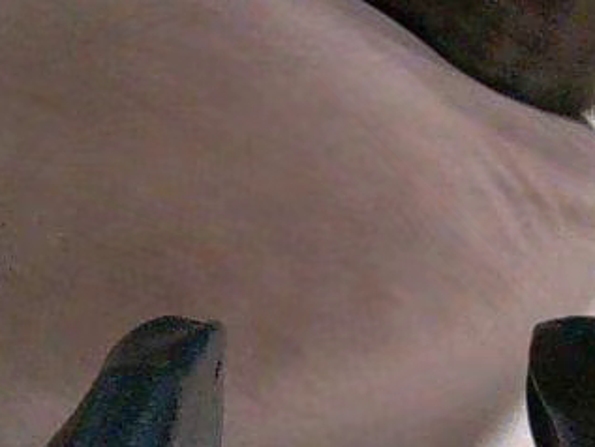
Q: Is pixel 254,162 less than 0.8 m away from where the picture was taken? Write 1 for yes and 0 for no.
A: 1
Q: How far are pixel 490,211 and pixel 254,162 from each other in m?
A: approx. 0.157 m
Q: How far into the scene is pixel 490,211, counting from the camera in m?
A: approx. 0.495 m
